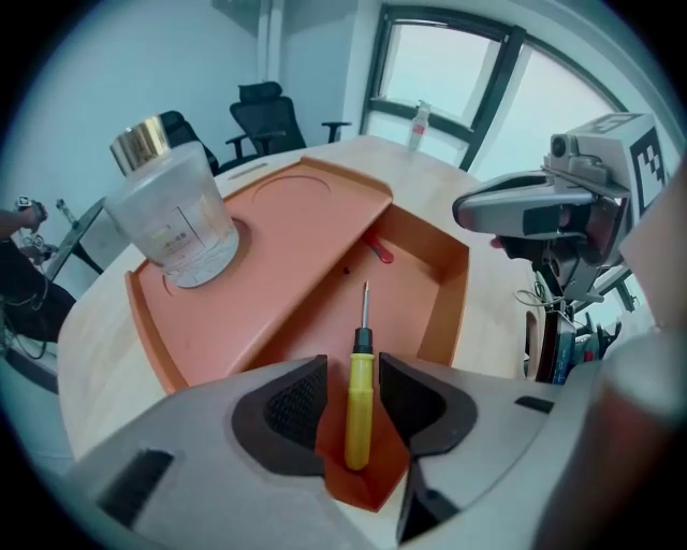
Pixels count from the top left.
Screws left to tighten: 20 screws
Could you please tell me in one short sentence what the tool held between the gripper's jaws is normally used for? It is used for turning screws to tighten or loosen them.
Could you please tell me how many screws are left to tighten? 20 screws
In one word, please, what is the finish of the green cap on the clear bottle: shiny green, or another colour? Gold
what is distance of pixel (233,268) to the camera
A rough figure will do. Around 10 cm
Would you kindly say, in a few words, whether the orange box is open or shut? Partly open
